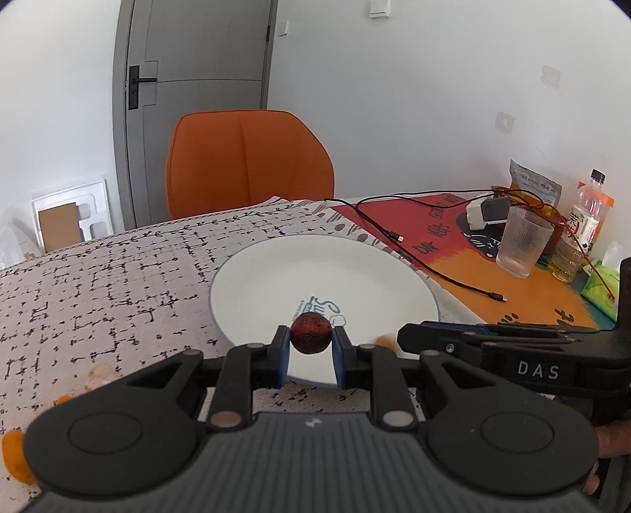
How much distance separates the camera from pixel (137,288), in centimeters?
28.0
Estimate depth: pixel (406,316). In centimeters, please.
26.8
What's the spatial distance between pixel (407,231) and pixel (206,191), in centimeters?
45.1
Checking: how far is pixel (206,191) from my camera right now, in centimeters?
63.8
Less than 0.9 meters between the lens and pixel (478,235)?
yep
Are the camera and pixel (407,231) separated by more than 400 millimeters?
yep
